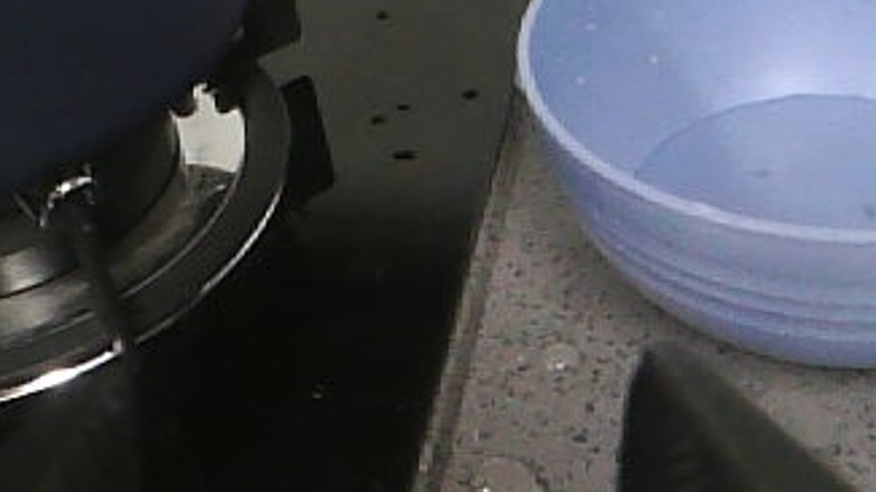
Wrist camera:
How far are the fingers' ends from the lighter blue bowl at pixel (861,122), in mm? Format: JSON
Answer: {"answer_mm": 290}
